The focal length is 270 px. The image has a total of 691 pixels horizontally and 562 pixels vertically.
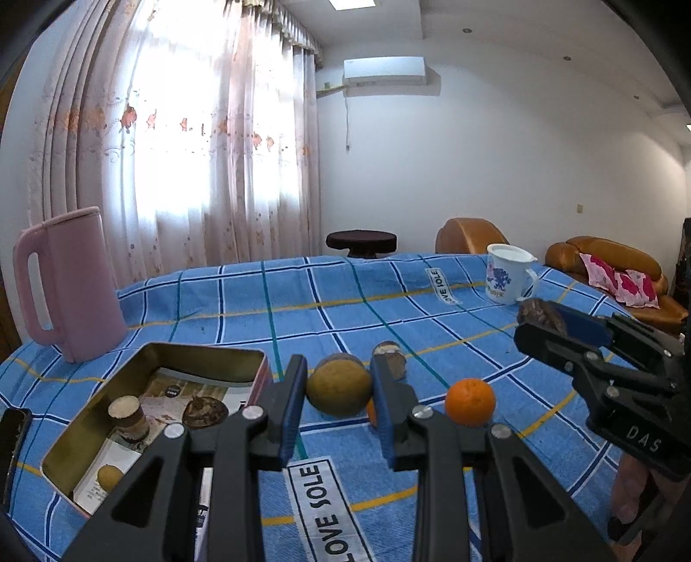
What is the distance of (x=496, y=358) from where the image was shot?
27.3 cm

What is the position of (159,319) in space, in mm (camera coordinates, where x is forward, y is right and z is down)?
(368, -299, 39)

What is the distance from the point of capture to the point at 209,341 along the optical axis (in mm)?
325

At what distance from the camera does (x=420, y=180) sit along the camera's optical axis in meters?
2.28

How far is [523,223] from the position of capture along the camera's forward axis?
212.3 centimetres

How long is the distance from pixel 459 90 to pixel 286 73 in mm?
1652

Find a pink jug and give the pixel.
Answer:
[69,285]

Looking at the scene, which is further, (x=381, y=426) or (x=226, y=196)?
(x=226, y=196)

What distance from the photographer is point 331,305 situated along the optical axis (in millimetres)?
422

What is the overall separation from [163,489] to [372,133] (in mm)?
2767

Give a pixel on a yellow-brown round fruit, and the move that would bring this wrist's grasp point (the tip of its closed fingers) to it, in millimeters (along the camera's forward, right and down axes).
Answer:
(339, 389), offset (-27, 1, 3)

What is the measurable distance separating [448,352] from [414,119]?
2.58 metres

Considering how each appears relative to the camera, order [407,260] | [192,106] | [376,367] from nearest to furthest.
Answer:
[376,367] < [407,260] < [192,106]

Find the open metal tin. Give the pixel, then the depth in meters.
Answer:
(202, 351), 0.234 meters

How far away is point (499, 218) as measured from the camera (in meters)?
2.18

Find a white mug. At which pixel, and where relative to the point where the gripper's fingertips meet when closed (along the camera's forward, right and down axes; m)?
[508,279], offset (0.278, 0.310, -0.065)

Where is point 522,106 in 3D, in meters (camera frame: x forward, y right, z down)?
(1.679, 1.909, -1.946)

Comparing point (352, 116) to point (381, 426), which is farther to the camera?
point (352, 116)

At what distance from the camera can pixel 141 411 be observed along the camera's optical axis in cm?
16.5

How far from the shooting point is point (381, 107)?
2.11m

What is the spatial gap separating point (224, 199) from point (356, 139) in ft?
5.43

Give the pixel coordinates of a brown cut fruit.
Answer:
(391, 363)
